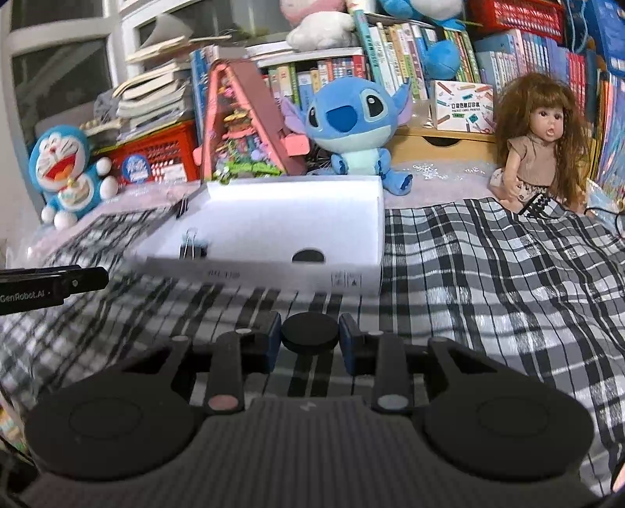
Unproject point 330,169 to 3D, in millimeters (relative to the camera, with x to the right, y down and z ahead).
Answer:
(42, -151, 542)

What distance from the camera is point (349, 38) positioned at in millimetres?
476

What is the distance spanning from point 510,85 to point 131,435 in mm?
555

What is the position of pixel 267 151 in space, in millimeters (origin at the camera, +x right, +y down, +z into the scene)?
(-66, -157, 452)

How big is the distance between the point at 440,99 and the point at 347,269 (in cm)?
40.6

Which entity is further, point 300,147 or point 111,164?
point 111,164

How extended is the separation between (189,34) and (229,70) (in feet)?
1.369

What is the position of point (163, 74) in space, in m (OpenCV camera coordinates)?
(-0.298, -0.356, 0.465)

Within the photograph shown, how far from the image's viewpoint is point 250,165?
1.582 ft

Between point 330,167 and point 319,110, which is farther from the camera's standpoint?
point 330,167

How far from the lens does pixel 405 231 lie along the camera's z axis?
1.136 ft

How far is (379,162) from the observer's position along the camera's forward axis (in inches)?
16.82

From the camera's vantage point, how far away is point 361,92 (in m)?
0.377

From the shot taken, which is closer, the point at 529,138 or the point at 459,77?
the point at 529,138

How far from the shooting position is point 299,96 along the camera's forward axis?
0.538 metres

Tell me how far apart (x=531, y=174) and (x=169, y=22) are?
81.5 cm

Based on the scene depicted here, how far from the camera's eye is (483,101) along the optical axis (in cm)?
41.9

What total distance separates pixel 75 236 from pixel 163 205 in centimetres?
21.4

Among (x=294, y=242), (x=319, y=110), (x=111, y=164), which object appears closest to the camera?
(x=294, y=242)

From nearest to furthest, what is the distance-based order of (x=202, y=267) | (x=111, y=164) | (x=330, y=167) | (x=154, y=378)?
(x=154, y=378), (x=202, y=267), (x=330, y=167), (x=111, y=164)

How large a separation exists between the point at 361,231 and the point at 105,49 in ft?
3.201

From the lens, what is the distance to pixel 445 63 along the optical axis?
1.307 ft

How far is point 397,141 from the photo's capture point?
49.4 centimetres
